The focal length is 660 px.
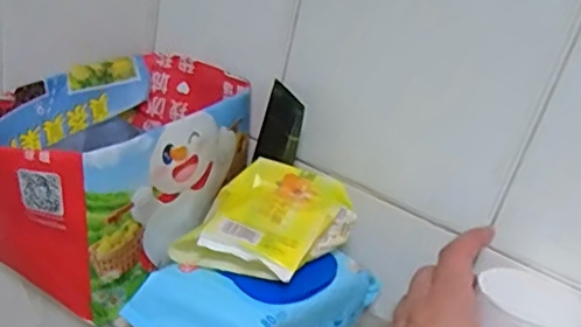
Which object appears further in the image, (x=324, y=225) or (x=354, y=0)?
(x=354, y=0)

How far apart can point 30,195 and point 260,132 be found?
230 mm

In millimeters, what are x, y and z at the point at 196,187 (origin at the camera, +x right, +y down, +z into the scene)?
(-78, 20, 538)

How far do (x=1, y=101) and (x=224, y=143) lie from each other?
191 millimetres

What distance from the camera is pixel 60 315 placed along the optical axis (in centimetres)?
59.8

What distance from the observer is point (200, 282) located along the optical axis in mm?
461

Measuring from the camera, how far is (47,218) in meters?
0.463

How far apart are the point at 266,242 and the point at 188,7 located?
28.6 centimetres

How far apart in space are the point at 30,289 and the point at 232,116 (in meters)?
0.267

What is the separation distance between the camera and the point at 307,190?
53.6 cm

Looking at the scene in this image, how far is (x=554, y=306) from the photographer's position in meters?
0.480

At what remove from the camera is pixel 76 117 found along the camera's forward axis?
1.934 feet

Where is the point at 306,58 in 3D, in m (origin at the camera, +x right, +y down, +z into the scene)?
(0.009, -0.087, 0.588)

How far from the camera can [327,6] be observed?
577 millimetres

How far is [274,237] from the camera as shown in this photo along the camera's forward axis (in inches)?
18.51

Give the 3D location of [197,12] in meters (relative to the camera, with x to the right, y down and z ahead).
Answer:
(-0.091, -0.144, 0.640)

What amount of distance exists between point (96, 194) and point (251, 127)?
7.82 inches

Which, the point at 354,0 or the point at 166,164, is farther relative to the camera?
the point at 354,0

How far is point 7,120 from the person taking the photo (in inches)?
21.01

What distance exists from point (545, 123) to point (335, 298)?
19.2 cm
